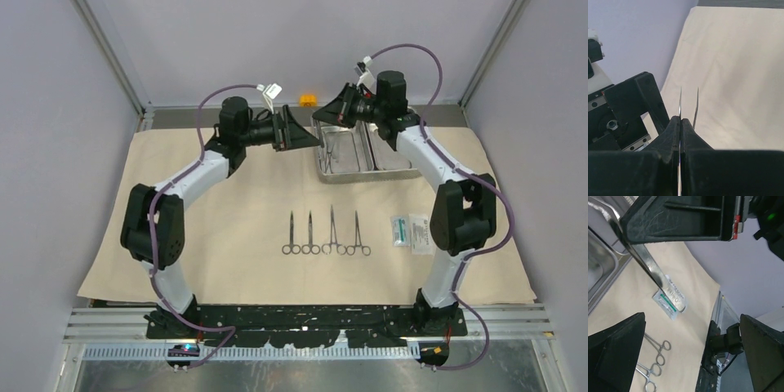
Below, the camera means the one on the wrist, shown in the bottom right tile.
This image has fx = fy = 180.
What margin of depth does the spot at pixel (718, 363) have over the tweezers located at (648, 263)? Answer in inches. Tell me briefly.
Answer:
Approximately 19.6 in.
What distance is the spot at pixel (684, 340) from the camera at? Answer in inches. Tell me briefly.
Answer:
20.9 in or so.
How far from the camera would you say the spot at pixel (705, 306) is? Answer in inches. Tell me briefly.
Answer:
That's 27.3 in.
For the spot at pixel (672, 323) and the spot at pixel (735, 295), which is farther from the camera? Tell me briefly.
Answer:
The farther one is the spot at pixel (735, 295).
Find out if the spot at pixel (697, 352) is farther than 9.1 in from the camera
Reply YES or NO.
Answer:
YES
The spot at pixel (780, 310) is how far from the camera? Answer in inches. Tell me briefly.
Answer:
The depth is 17.4 in.
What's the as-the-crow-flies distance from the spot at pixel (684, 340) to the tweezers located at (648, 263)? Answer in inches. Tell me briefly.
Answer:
They're about 17.0 in apart.
